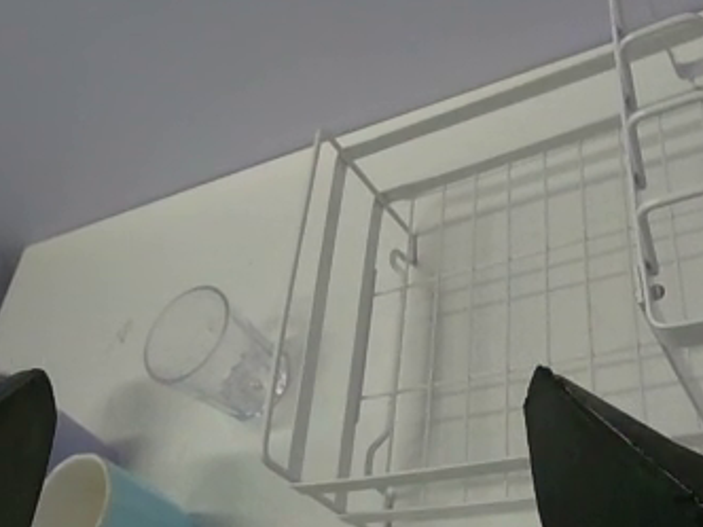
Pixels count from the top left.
1. Is the point at (428, 430) less than 29 cm out from the lens?
A. Yes
B. No
B
2. How far is the point at (17, 274) located from the point at (498, 121)?
A. 18.0 cm
B. 34.2 cm
C. 122.7 cm
D. 64.7 cm
D
3. Can you tell how far the point at (498, 121) is from the camera?
A. 35.6 cm
B. 69.7 cm
B
4. is the point at (32, 229) behind the point at (653, 11) depth-wise
A. Yes
B. No
A
5. How far does the camera sit from the point at (17, 274)?
A. 102.7 cm
B. 49.5 cm
A
6. Give the 3D distance separating the point at (32, 229) and the point at (695, 70).
A. 166.8 cm
B. 77.1 cm
B
7. Not the pixel distance, the real one: how far is the point at (653, 11) from the point at (361, 1)?
A. 22.8 cm
B. 48.4 cm
C. 10.8 cm
A
8. How far does the camera sit from the point at (695, 70)?
A. 61.3 cm
B. 129.6 cm
C. 29.0 cm
A
